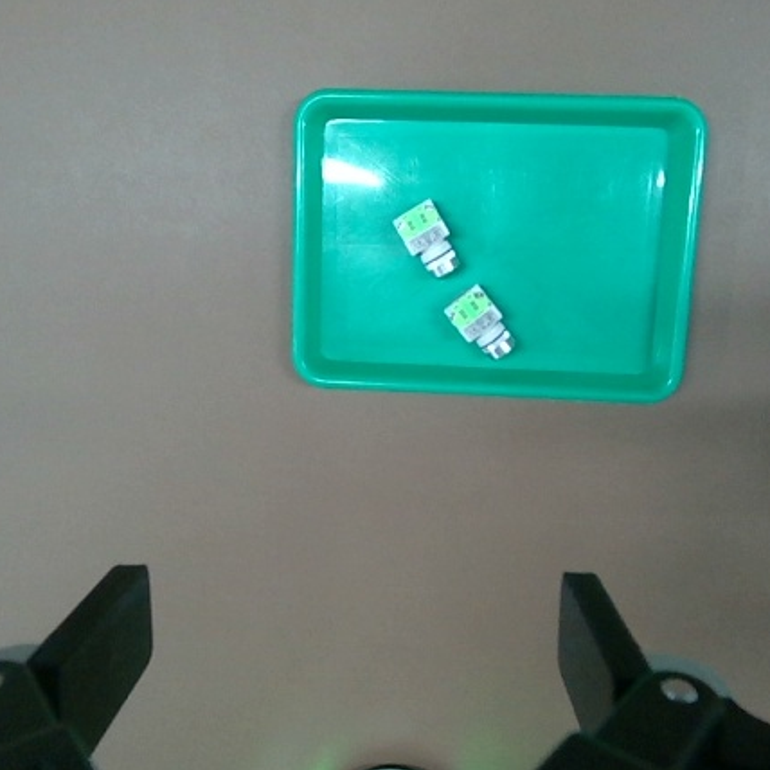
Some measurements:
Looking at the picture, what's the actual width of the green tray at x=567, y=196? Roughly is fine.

Approximately 336 millimetres

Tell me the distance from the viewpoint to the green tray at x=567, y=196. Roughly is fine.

Approximately 598 millimetres

